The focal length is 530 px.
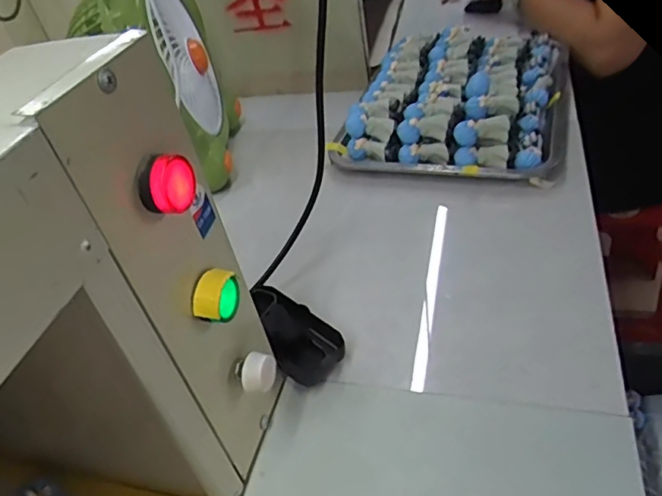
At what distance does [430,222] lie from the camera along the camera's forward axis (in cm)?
53.0

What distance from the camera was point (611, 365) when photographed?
15.14 inches

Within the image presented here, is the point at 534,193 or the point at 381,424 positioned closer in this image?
the point at 381,424

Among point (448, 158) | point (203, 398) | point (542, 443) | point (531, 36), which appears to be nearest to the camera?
point (203, 398)

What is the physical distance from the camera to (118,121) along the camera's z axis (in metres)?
0.234

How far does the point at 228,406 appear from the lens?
0.340 m

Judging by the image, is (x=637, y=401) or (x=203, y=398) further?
(x=637, y=401)

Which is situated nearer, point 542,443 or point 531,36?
point 542,443

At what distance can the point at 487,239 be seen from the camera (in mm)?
510

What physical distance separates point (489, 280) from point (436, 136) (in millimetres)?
183

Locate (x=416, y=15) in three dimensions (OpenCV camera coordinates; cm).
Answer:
(16.8, -45.6, 104.5)

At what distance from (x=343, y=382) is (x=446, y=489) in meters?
0.112

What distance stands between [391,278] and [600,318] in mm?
176

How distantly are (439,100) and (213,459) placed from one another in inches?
18.15

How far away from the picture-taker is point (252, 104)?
753 mm

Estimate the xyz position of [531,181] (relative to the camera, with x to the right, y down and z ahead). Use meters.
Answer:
(0.203, -0.067, 0.539)

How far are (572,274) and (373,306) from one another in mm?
170

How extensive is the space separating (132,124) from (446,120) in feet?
1.270

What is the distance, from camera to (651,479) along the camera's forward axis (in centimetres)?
65.9

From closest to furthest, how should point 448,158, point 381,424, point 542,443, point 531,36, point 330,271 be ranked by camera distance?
point 542,443, point 381,424, point 330,271, point 448,158, point 531,36

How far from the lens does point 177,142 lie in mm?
274

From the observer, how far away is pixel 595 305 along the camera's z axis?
1.395 feet

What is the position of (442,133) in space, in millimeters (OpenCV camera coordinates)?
(120, -123, 569)
